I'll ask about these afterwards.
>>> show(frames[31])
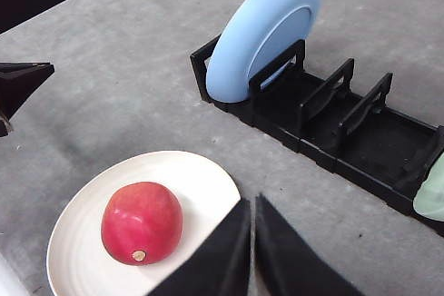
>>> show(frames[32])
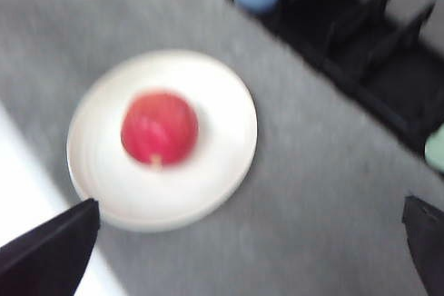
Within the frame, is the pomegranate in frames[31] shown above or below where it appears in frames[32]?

below

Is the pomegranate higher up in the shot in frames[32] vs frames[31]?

yes

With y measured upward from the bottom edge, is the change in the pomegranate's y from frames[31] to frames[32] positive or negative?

positive

